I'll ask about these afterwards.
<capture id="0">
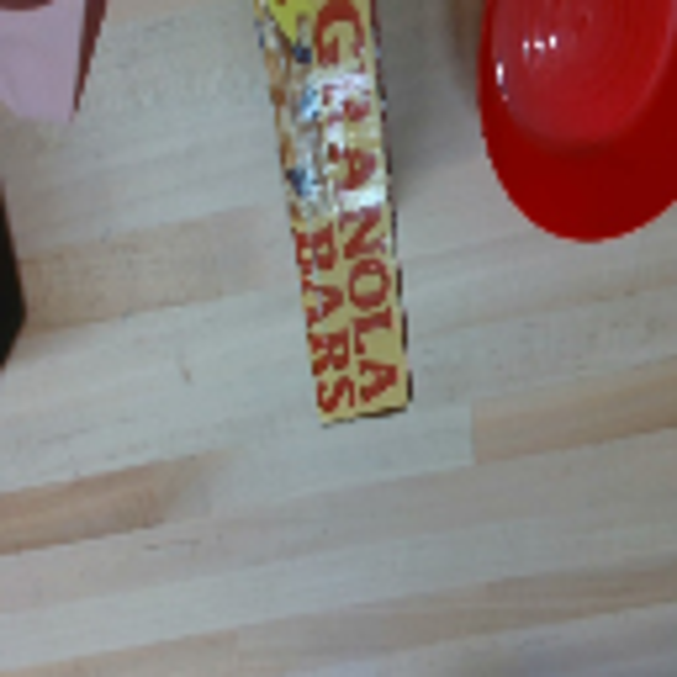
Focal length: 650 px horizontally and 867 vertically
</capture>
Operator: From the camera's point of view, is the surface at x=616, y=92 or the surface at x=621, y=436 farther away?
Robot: the surface at x=621, y=436
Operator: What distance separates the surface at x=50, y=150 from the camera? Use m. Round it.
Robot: roughly 0.33 m
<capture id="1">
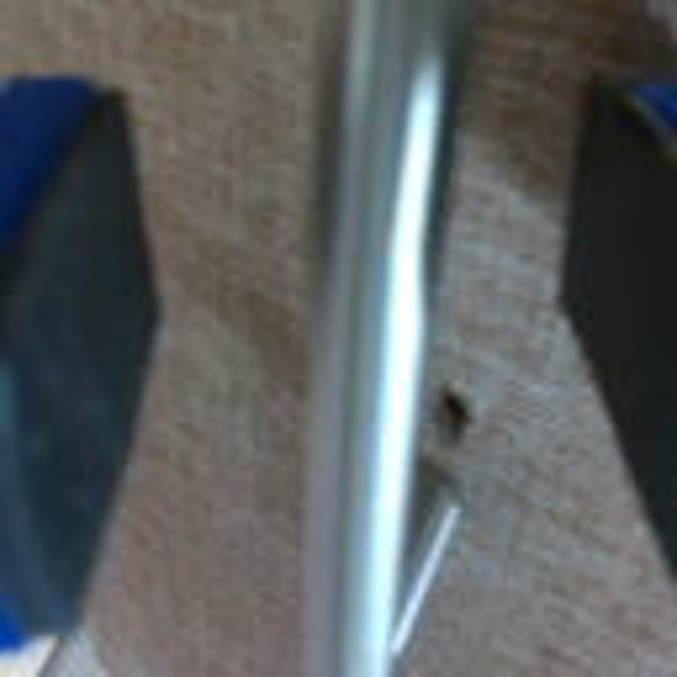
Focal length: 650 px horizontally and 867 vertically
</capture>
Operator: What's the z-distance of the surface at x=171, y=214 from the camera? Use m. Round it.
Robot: roughly 0.12 m
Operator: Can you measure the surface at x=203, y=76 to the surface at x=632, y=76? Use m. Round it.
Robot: roughly 0.06 m
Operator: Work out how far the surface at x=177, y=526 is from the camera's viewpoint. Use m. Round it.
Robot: roughly 0.16 m
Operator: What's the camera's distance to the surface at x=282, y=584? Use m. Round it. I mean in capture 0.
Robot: roughly 0.43 m
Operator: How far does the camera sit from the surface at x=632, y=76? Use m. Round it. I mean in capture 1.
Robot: roughly 0.08 m
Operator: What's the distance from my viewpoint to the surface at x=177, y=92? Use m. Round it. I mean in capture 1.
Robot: roughly 0.11 m
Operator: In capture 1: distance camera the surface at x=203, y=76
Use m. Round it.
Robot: roughly 0.10 m
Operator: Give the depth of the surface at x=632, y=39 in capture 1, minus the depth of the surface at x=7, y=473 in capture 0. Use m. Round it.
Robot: -0.32 m
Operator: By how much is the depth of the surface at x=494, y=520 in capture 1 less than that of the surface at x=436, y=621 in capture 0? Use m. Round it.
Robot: 0.33 m
